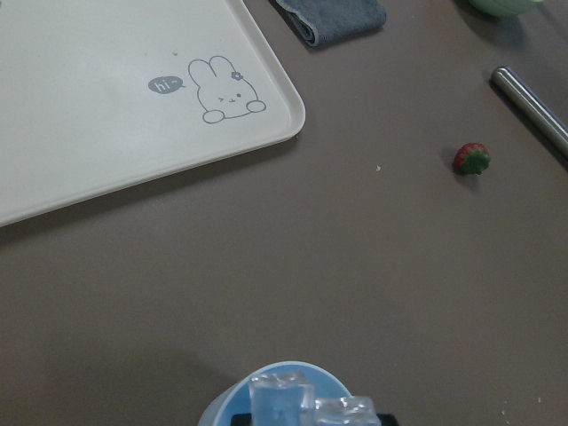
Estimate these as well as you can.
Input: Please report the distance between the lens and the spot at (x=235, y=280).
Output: approx. 28.8 centimetres
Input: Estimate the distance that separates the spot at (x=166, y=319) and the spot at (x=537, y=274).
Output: approx. 35.5 centimetres
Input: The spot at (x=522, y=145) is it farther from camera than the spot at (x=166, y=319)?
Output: yes
